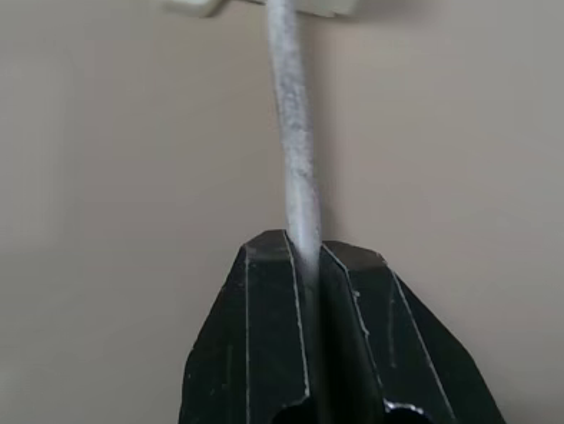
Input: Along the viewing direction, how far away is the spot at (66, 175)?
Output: 115 mm.
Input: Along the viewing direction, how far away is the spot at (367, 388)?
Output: 64 mm.
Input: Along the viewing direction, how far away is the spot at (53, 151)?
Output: 115 mm.
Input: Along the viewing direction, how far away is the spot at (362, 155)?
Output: 118 mm.
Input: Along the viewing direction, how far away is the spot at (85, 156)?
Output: 116 mm.
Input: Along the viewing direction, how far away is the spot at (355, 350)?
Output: 68 mm.
